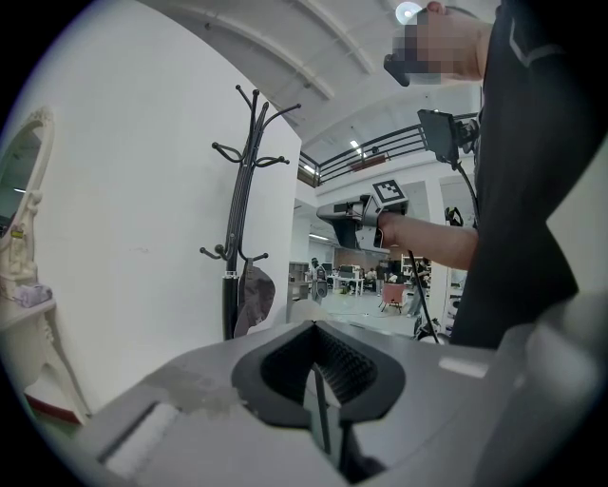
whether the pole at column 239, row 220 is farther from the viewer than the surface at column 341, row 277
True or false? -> False.
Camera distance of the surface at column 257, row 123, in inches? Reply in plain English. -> The surface at column 257, row 123 is at a depth of 18.5 in.
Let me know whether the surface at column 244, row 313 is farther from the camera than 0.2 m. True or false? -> True.
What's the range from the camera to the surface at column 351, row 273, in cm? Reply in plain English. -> The z-distance from the camera to the surface at column 351, row 273 is 552.0 cm.
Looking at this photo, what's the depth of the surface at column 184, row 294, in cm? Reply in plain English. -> The estimated depth of the surface at column 184, row 294 from the camera is 52.0 cm.
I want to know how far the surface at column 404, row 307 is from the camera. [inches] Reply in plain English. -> Relative to the camera, the surface at column 404, row 307 sits at a depth of 145.7 in.
